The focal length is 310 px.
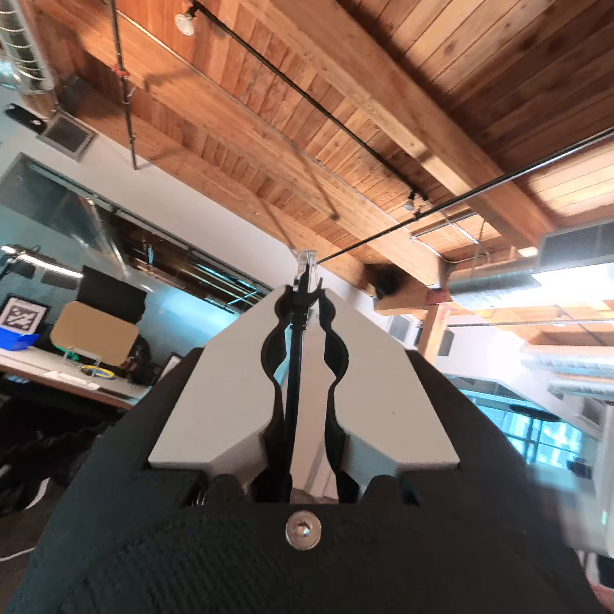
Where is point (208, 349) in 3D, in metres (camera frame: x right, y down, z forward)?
(-0.031, 0.014, 0.096)

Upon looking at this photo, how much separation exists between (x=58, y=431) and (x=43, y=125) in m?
3.44

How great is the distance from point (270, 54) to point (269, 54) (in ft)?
0.03

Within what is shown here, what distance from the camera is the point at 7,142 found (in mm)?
3182

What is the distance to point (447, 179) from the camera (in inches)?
91.81

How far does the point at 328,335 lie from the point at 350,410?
1.34 inches

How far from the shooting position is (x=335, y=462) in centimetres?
7.7

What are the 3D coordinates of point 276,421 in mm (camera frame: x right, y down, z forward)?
(-7, 27, 72)

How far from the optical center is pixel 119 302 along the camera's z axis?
4.966 feet

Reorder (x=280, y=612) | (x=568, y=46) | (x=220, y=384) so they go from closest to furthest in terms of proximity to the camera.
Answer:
1. (x=280, y=612)
2. (x=220, y=384)
3. (x=568, y=46)

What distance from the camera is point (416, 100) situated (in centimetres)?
213.5

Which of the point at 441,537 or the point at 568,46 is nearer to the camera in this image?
the point at 441,537

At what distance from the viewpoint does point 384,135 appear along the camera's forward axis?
2.64m

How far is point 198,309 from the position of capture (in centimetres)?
392.3

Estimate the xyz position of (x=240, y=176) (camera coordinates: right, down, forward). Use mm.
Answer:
(-852, -1649, 3995)

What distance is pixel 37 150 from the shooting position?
3286mm

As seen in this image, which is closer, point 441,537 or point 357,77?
point 441,537

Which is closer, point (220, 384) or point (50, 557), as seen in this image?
point (50, 557)

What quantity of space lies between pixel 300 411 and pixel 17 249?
370.4 centimetres

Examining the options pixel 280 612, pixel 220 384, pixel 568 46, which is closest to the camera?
pixel 280 612

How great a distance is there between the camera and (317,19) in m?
1.84

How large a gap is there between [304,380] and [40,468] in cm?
312.7

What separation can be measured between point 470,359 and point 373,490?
5377 mm
